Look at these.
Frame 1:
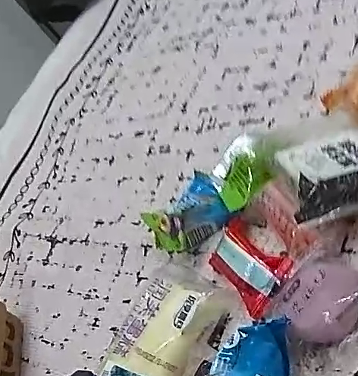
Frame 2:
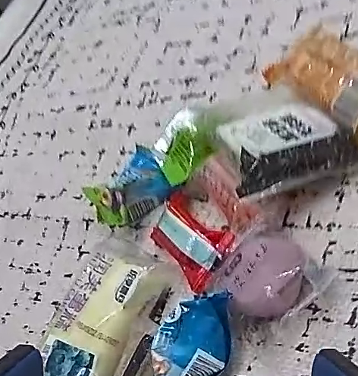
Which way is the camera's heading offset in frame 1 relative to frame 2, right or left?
Left.
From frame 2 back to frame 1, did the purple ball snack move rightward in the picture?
Yes.
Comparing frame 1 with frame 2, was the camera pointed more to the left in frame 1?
Yes.
